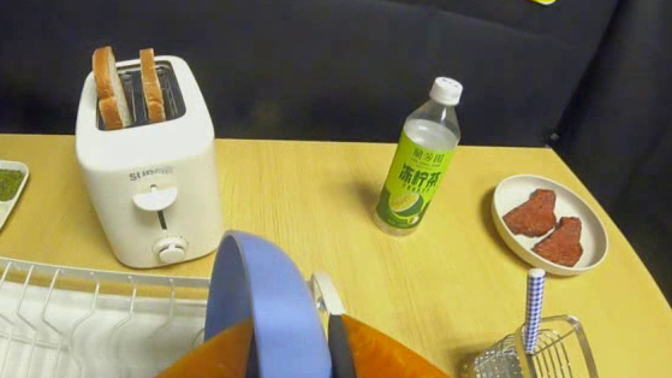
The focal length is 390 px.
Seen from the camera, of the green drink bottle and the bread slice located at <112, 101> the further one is the green drink bottle.
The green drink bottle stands 206 millimetres high.
